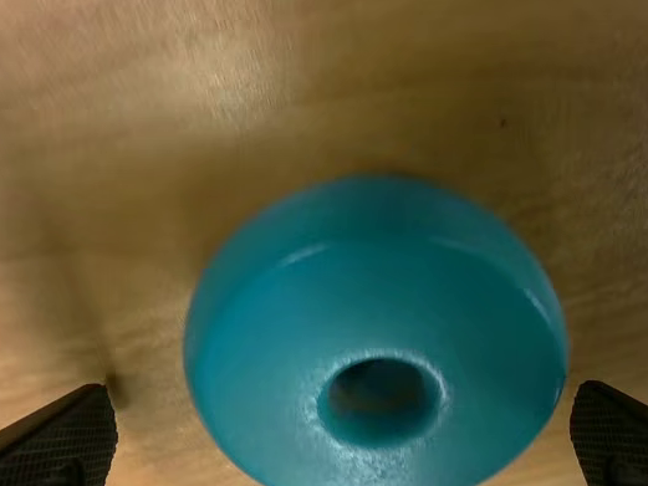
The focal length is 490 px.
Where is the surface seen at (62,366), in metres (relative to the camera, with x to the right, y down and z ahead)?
(-0.051, 0.024, 0.096)

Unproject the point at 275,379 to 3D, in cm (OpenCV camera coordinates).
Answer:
(-0.7, 2.0, 7.3)

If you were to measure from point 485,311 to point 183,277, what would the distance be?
52mm

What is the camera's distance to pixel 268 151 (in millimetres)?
77

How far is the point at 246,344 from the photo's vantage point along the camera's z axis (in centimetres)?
7.0

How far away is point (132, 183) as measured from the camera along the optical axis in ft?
0.259

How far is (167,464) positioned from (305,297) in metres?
0.069

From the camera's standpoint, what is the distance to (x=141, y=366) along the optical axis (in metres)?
0.097

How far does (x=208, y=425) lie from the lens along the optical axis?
0.079 metres

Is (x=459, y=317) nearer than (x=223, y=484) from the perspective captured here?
Yes

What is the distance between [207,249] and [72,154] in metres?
0.025

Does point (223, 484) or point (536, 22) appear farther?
point (223, 484)

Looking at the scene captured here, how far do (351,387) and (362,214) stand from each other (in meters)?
0.032

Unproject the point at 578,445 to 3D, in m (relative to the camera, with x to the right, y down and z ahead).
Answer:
(0.042, 0.034, 0.078)

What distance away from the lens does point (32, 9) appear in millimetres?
67

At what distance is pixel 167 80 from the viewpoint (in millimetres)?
71

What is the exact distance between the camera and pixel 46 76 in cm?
7.1

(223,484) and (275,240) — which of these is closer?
(275,240)

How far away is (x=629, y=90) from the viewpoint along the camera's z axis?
72mm

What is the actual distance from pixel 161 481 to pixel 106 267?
0.058 metres

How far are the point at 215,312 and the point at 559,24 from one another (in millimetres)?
64
